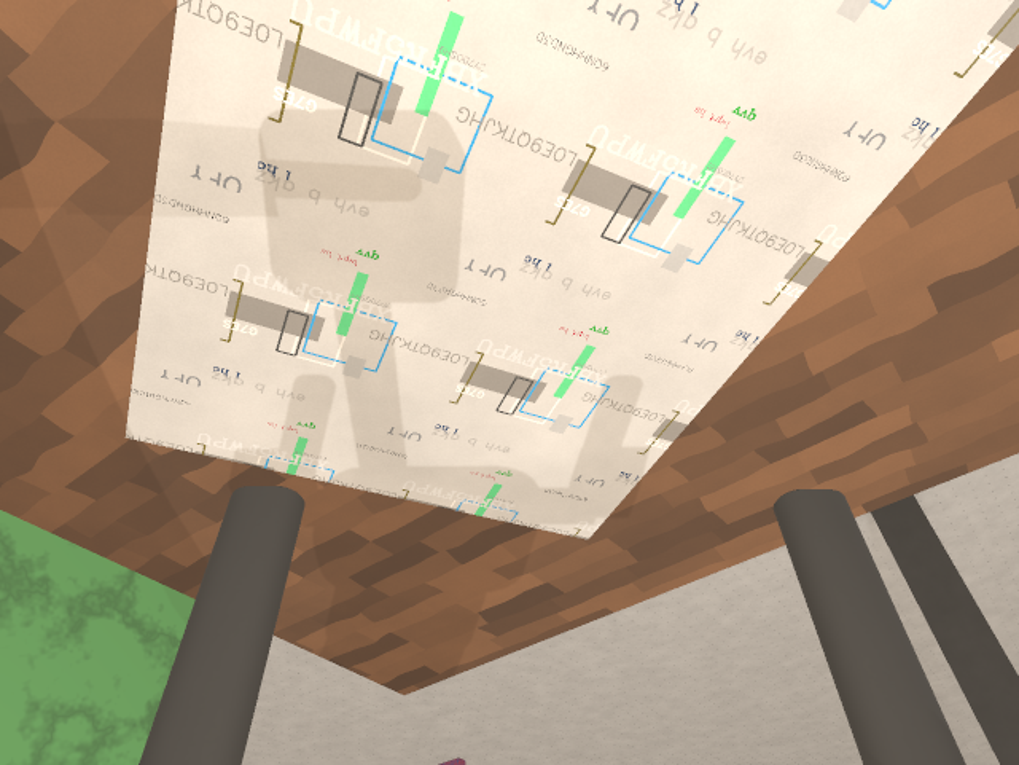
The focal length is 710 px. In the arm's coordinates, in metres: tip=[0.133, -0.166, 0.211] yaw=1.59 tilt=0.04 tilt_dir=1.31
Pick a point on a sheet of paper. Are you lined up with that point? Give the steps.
Sheet of paper: pixel (511, 225)
Where the gripper would land: (509, 196)
Gap right in the image ≈ 0.002 m
Gap up in the image ≈ -0.010 m
Image right, in the arm's axes = (cos(yaw), sin(yaw)) = (cos(1.59), sin(1.59)) = (-0.019, 1.000)
Image up, in the arm's axes = (-sin(yaw), cos(yaw)) = (-1.000, -0.019)
Move = gap right × image right + gap up × image up = 0.002 × (-0.019, 1.000) + (-0.010) × (-1.000, -0.019) = (0.010, 0.002) m
Target = tip + move = (0.133, -0.166) + (0.010, 0.002) = (0.143, -0.164) m
Distance to move = √(0.010² + 0.002²) = 0.010 m
Lined up (within 0.02 m)? 0.010 < 0.02, so yes
